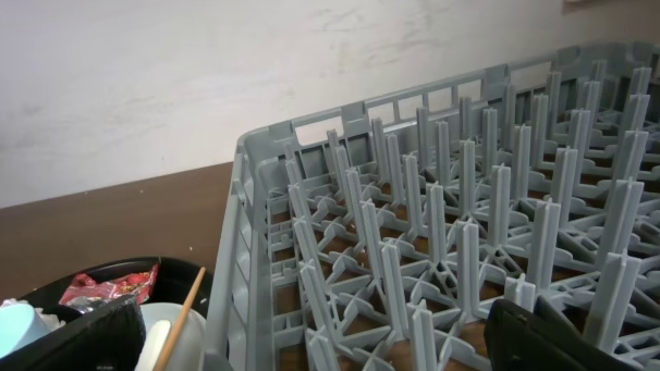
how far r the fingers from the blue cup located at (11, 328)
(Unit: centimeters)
Around 27.4 cm, I'd say.

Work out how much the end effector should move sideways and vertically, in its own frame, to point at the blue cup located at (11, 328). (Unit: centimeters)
Shift 21.5 cm to the left and 12.7 cm down.

